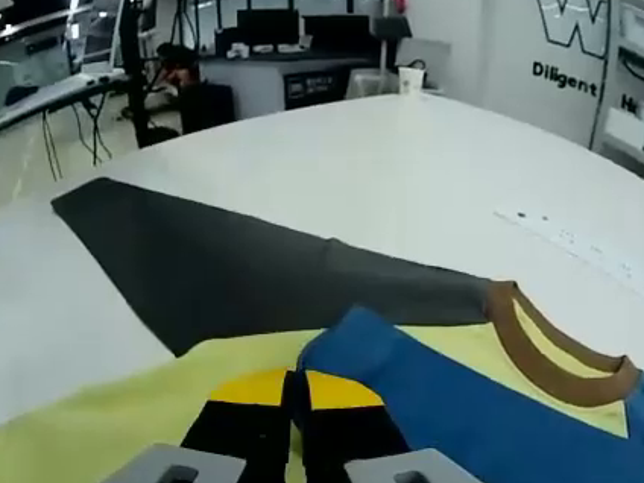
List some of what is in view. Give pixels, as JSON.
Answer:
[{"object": "brown collar", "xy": [553, 360]}]

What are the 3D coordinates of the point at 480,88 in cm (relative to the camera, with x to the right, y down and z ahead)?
(123.7, -112.6, 203.4)

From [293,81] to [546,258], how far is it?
6.711 feet

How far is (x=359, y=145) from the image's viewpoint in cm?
44.7

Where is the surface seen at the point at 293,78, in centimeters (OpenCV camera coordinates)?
(-16.8, -108.0, 193.2)

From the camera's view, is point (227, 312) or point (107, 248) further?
point (107, 248)

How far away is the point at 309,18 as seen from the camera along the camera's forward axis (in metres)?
3.115

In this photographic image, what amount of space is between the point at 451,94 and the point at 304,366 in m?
2.450

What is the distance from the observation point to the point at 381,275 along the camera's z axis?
0.731 feet

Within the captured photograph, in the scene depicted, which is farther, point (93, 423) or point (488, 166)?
point (488, 166)

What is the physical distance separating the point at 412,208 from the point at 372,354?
17.8cm

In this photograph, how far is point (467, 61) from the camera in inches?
74.06

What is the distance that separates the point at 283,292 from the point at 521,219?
26.5 cm

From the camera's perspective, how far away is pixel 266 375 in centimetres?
10.3

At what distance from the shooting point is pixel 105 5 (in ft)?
1.311

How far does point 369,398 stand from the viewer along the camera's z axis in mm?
89

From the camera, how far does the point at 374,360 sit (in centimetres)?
16.2
